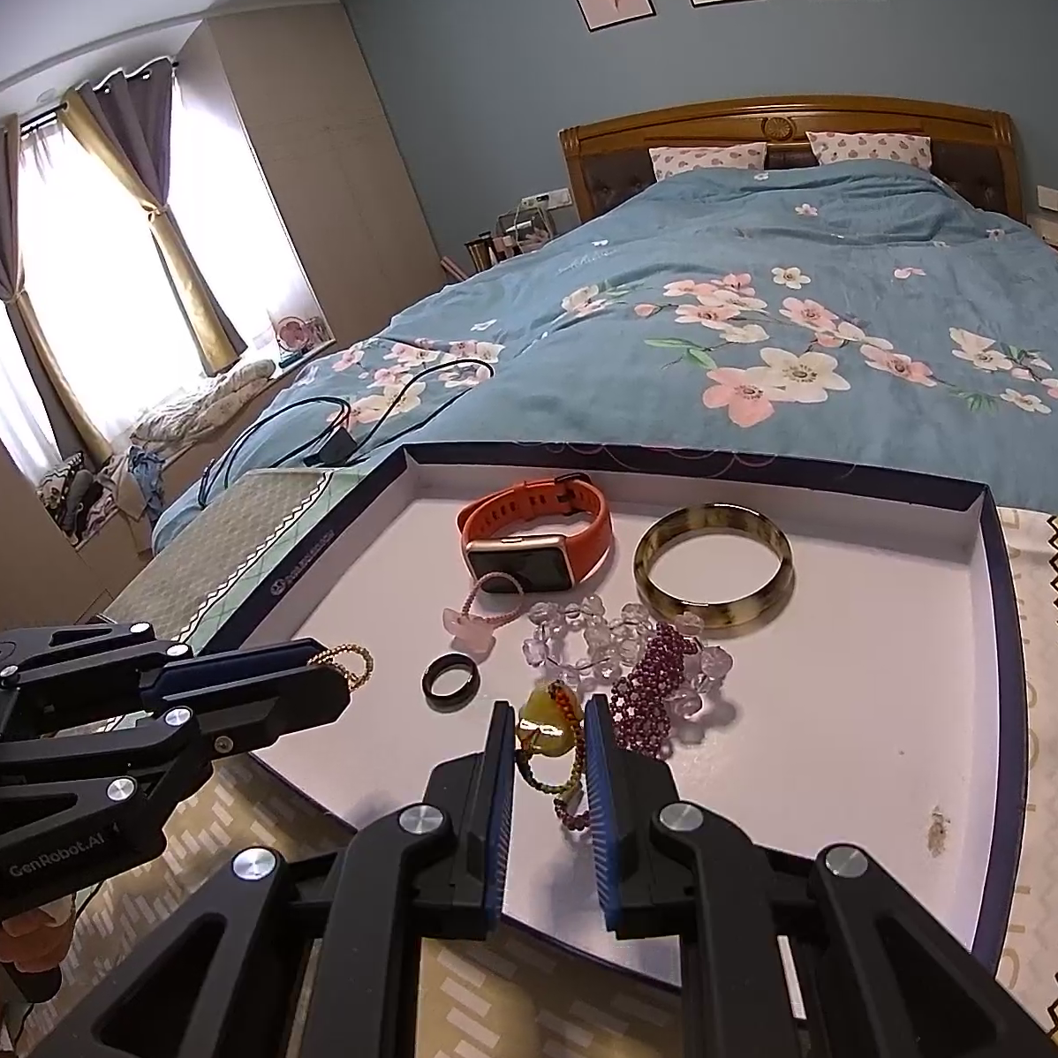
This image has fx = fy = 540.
**In this photo, which way must the yellow amber pendant travel vertically to reach the orange watch: up or down?
(A) up
(B) down**
A

**Measured from the camera, is the yellow amber pendant closer or farther than the orange watch?
(A) farther
(B) closer**
B

**Which horizontal direction does the orange watch take toward the tray @ (868, 712) in this image, right or left?
(A) right
(B) left**
A

**Hey, can you tell me whether the orange watch is closer to the camera or farther from it than the tray @ (868, 712)?
(A) closer
(B) farther**
B

**Hey, quick question: would the orange watch be too wide for the gripper if the fingers open to 0.03 m?
(A) No
(B) Yes**
B

**The yellow amber pendant is the target. Which way does the tray @ (868, 712) have to move in the image to reach it, right or left?
(A) left
(B) right**
A

